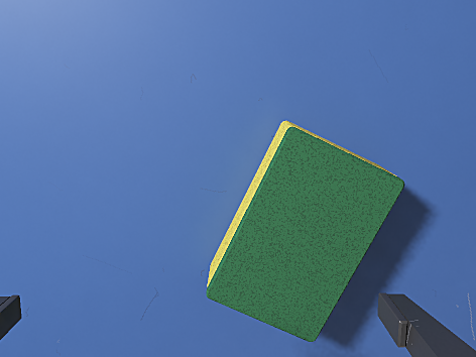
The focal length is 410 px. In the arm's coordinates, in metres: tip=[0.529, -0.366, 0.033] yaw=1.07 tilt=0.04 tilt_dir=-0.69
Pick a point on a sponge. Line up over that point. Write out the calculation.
Sponge: at (301, 232)
Where the gripper would land: (221, 185)
Error right in the image ≈ 0.042 m
Error up in the image ≈ -0.016 m
Image right, in the arm's axes = (cos(yaw), sin(yaw)) = (cos(1.07), sin(1.07)) = (0.480, 0.877)
Image up, in the arm's axes = (-sin(yaw), cos(yaw)) = (-0.877, 0.480)
Move = error right · image right + error up · image up = 0.042 · (0.480, 0.877) + (-0.016) · (-0.877, 0.480) = (0.034, 0.029) m
Target = tip + move = (0.529, -0.366) + (0.034, 0.029) = (0.563, -0.337) m
Length of the move = √(0.034² + 0.029²) = 0.045 m
Lined up already (within 0.02 m)? 0.045 ≥ 0.02, so no
